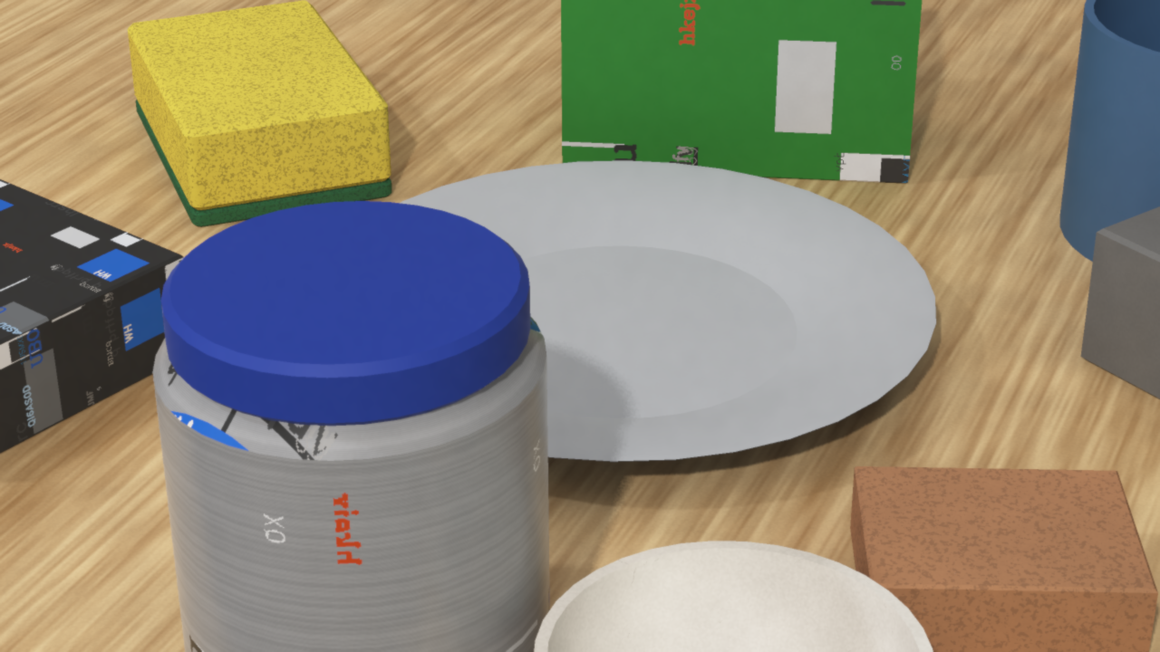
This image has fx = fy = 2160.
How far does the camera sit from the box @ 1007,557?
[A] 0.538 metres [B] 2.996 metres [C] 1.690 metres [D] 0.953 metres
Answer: A
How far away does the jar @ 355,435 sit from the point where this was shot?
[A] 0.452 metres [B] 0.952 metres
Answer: A
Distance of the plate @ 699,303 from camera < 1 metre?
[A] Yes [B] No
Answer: A
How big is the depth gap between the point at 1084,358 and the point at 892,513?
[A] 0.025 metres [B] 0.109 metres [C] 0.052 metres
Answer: B
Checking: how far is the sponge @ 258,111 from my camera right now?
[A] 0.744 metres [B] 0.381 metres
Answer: A
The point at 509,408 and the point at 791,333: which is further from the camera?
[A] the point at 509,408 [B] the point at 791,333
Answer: B
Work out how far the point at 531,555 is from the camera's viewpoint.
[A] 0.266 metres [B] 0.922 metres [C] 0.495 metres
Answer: C
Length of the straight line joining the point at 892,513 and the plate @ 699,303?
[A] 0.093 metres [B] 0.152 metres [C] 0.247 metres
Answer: B
